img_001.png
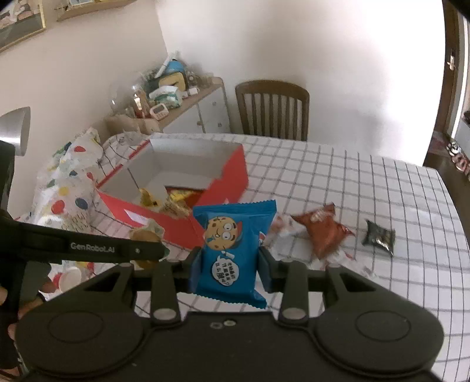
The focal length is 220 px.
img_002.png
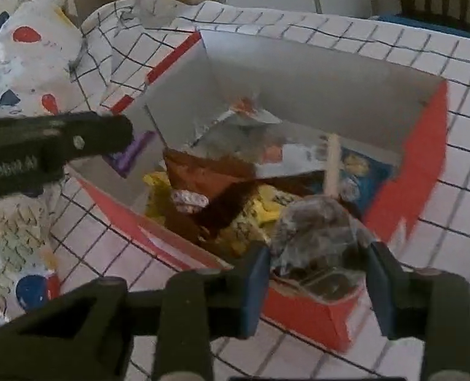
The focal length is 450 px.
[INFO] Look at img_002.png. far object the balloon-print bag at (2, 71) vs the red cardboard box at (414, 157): balloon-print bag
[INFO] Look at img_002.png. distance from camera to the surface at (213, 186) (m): 0.378
